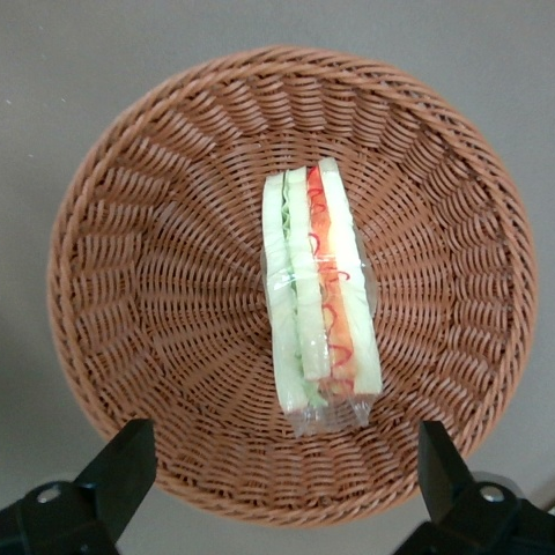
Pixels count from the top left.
Q1. If this photo were rotated a quarter turn anticlockwise, which part would the round reddish-brown basket at 158,230 end up in, bottom or top?
A1. bottom

Q2. Using clock directions with 12 straight ahead, is the round reddish-brown basket at 158,230 nearer 9 o'clock or 3 o'clock for someone in front of the camera facing it?
A2. 3 o'clock

